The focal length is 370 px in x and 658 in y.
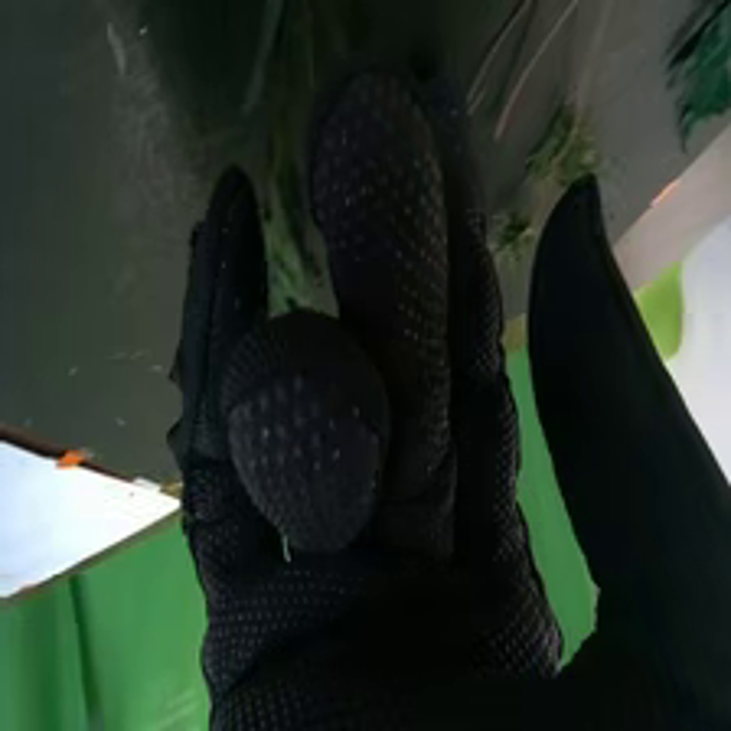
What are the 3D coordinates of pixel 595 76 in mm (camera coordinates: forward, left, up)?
(154, -95, 68)

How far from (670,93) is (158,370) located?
0.268 metres

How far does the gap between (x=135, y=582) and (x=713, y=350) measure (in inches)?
123.64

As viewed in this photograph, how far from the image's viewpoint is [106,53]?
0.082 meters

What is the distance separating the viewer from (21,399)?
0.506 feet

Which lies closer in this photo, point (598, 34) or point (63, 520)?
point (598, 34)

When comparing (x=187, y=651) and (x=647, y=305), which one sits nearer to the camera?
(x=187, y=651)

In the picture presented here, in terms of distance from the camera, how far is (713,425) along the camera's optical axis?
7.293 ft

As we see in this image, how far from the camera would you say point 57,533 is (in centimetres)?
28.9

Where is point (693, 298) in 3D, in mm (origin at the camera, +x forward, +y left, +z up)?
(2348, -2083, 235)

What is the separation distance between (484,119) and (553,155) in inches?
2.27

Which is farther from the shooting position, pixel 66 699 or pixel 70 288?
pixel 66 699

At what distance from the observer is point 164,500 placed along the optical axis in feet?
1.131

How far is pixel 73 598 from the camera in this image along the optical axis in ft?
3.778

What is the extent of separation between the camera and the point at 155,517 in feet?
1.223

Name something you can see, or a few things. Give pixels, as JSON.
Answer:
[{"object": "green sprig", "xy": [292, 246]}]

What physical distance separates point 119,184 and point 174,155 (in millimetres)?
17

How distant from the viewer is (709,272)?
7.723 feet
